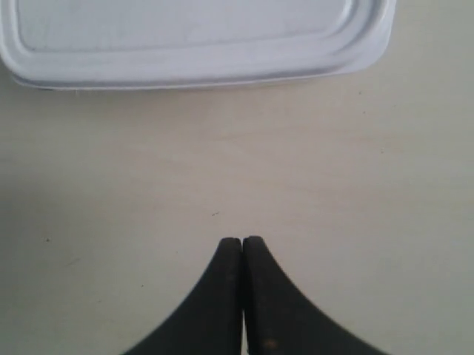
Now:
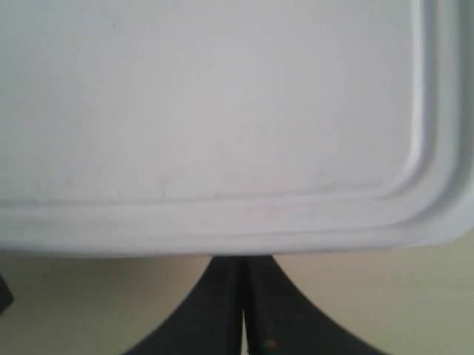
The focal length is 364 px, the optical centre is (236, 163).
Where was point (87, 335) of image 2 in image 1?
[118, 118]
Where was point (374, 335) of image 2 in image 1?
[338, 93]
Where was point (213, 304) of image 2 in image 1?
on the gripper
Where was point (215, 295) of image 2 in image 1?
on the gripper
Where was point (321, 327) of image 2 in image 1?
on the gripper
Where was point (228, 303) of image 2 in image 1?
on the gripper
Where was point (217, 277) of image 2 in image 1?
on the gripper
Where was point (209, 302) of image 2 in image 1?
on the gripper
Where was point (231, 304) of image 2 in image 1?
on the gripper
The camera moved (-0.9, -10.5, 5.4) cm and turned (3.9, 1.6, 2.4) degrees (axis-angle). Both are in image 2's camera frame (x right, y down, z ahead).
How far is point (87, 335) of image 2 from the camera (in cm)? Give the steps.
Same point in image 1: (118, 118)
Lens distortion: small
With the camera's turn undone = (118, 118) rotated by (-3.9, -1.6, -2.4) degrees = (106, 148)
Disparity in y = 148 - 335 = -187 px
Pixels from centre = 148 - 163 = -15 px
Depth = (focal length · move down - pixels from centre · move ahead) / disparity = (364 · (-10.5) - (-15) · 5.4) / (-187) = (-3822 - (-81)) / (-187) = -3741 / (-187) = 20.0 cm
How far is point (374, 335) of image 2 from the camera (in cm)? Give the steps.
Same point in image 1: (338, 93)
Lens distortion: small
With the camera's turn undone = (338, 93) rotated by (-3.9, -1.6, -2.4) degrees = (324, 115)
Disparity in y = 115 - 335 = -220 px
Pixels from centre = 115 - 163 = -48 px
Depth = (focal length · move down - pixels from centre · move ahead) / disparity = (364 · (-10.5) - (-48) · 5.4) / (-220) = (-3822 - (-259.2)) / (-220) = -3562.8 / (-220) = 16.2 cm
